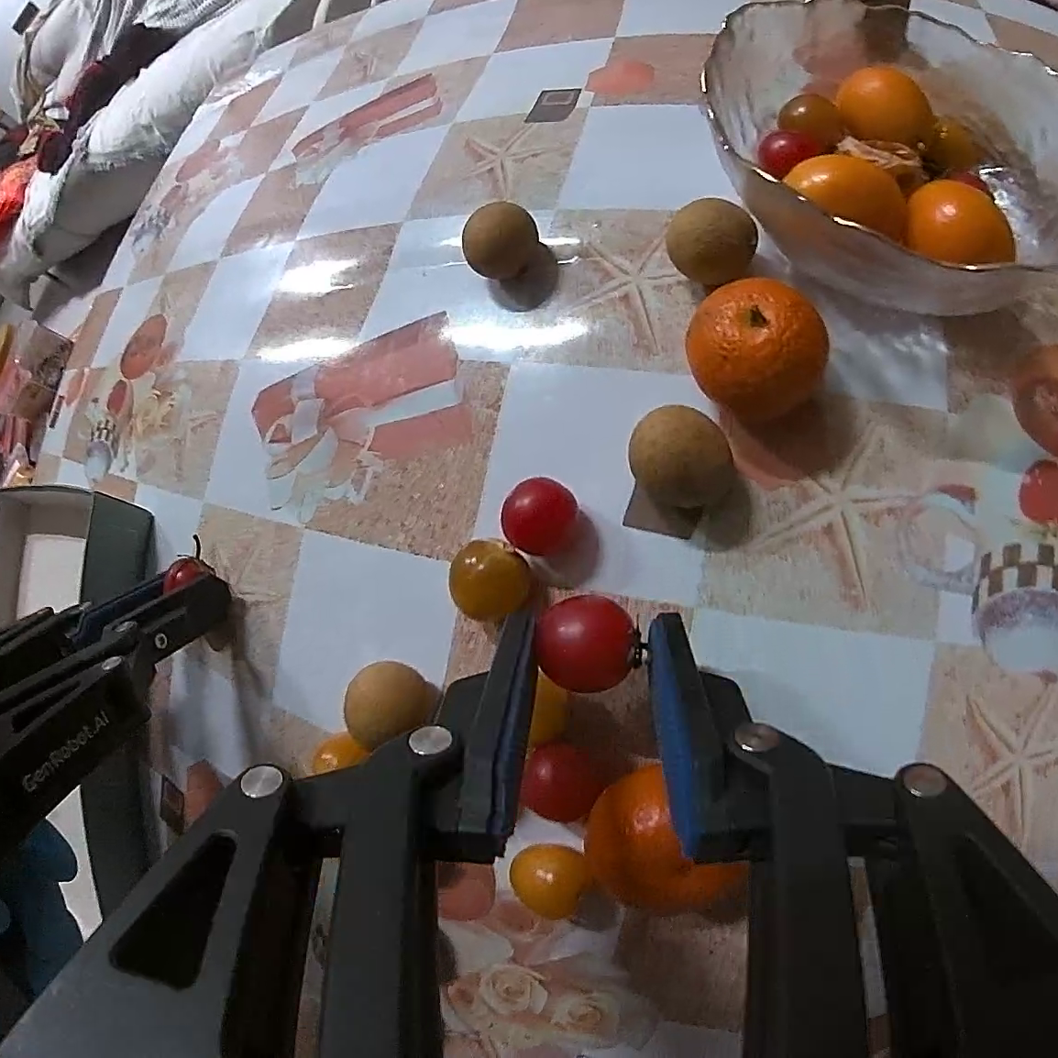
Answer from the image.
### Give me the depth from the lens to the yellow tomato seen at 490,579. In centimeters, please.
13.9

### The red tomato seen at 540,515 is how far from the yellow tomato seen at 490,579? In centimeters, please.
2.1

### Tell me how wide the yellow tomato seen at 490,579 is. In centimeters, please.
2.1

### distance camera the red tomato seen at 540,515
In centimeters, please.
14.1

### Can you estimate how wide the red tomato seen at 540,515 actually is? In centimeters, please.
2.0

